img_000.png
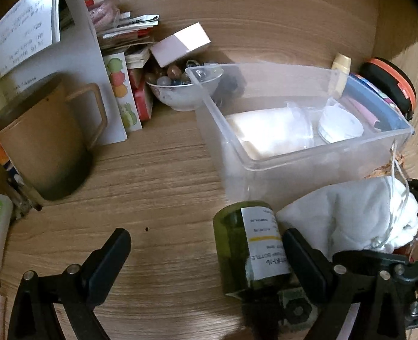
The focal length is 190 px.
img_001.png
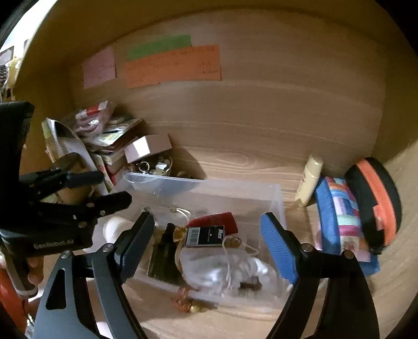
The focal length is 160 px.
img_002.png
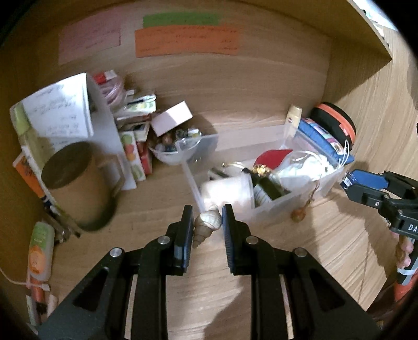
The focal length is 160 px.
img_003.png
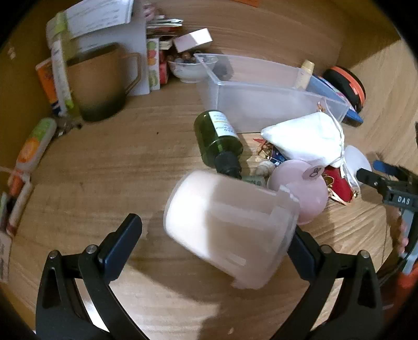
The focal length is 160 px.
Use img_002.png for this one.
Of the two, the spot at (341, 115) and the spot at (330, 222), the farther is the spot at (341, 115).
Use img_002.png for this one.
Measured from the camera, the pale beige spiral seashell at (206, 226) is 12 centimeters away.
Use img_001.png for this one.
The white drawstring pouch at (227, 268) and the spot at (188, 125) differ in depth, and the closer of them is the white drawstring pouch at (227, 268).
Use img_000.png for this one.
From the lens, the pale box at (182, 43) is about 19 centimeters away.
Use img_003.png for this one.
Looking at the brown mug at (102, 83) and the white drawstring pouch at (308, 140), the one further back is the brown mug.
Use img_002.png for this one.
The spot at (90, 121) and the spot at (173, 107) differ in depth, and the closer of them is the spot at (90, 121).
